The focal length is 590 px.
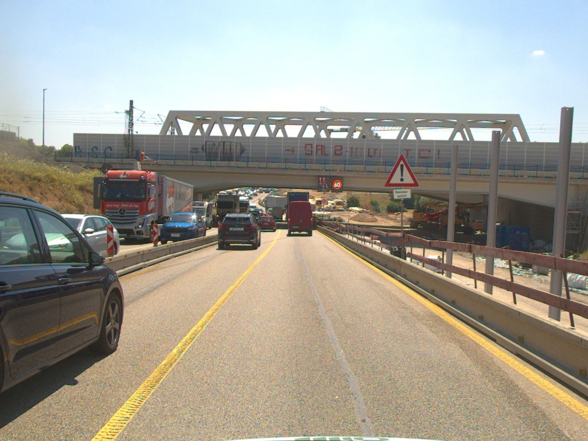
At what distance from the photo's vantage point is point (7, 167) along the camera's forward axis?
4298cm

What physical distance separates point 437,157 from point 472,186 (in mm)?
12842

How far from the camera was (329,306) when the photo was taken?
10.3 metres

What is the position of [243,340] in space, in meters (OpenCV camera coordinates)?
(-0.62, 1.42, 7.39)

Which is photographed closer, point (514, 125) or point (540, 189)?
point (540, 189)

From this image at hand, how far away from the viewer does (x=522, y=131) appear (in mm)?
76569

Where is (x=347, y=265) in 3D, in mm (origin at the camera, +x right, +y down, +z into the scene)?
(1731, 1389, 19169)

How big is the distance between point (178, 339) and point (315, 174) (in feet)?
202

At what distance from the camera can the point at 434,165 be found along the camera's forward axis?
78.2 m

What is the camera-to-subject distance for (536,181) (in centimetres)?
6300

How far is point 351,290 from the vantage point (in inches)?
498

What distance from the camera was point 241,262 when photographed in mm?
19898

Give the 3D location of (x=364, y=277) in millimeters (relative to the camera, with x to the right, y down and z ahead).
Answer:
(1807, 1409, 15304)

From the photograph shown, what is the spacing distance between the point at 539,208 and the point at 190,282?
67.2 m

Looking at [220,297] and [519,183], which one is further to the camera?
[519,183]

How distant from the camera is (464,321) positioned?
353 inches

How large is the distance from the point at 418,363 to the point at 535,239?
217 feet

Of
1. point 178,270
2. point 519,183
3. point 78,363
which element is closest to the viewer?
point 78,363

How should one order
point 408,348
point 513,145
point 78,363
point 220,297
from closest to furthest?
point 78,363, point 408,348, point 220,297, point 513,145

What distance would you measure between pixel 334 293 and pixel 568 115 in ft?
25.5

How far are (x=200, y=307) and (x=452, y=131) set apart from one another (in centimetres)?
7332

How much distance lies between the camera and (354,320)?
894 cm

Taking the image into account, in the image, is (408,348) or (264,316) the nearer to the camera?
(408,348)
